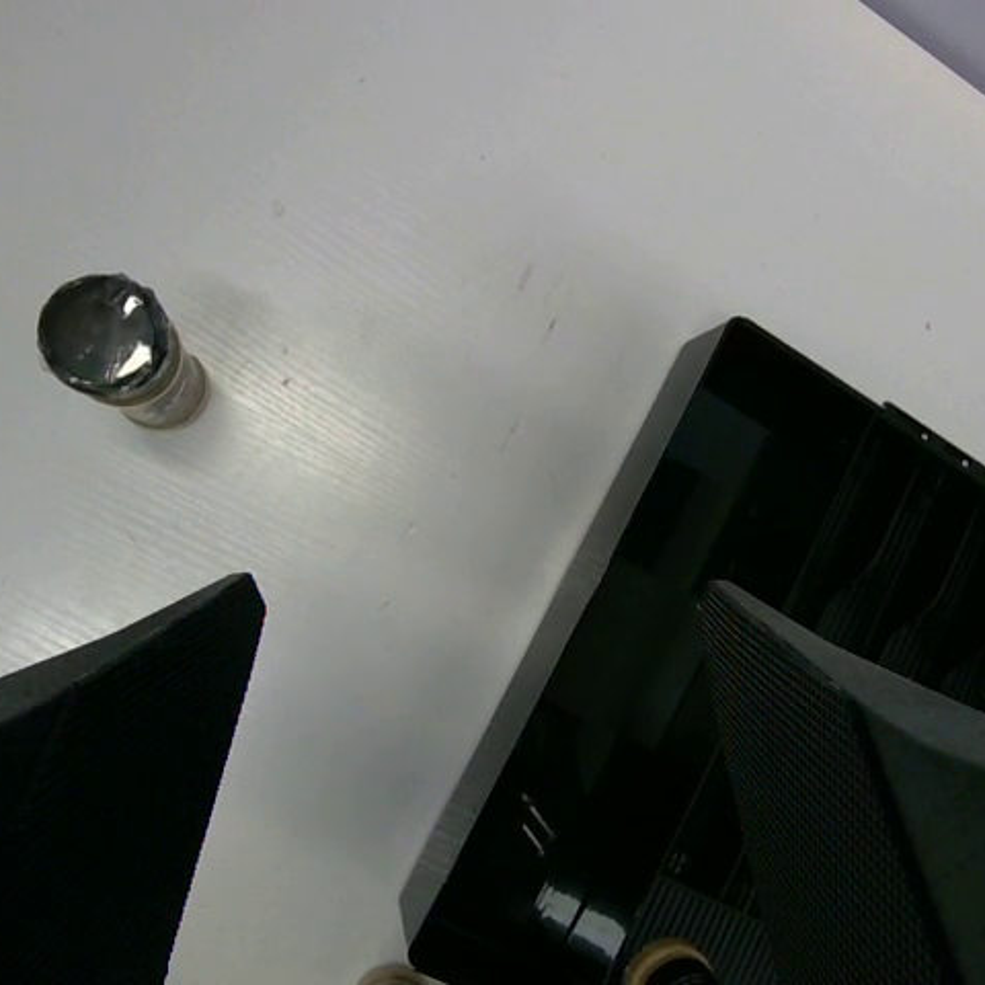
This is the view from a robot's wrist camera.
For alignment with the small bottle at pixel <124, 353>, the direction of travel is left.
The lateral move that lines the hand up with the tray at pixel <817, 598> is 166mm right.
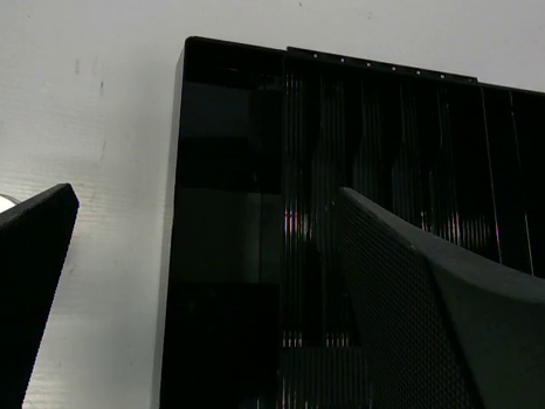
For alignment with the tray at pixel <228, 231>, the direction of travel is right.
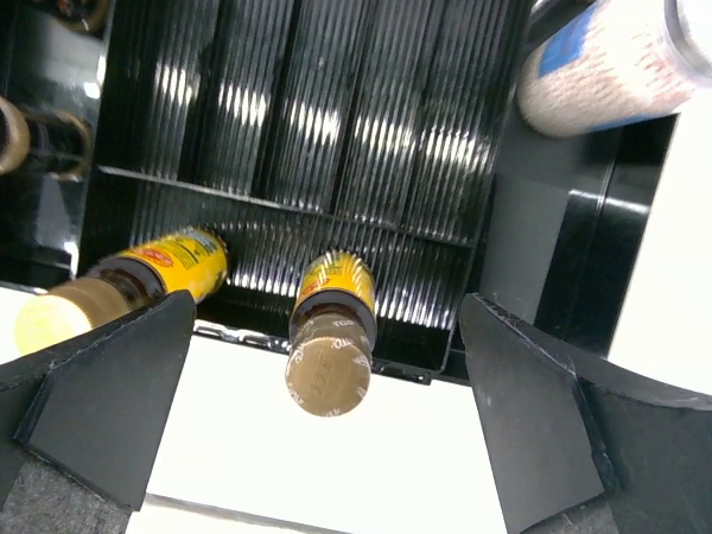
For alignment with the white blue-labelled bottle at pixel <617, 59>, the direction of travel is right.
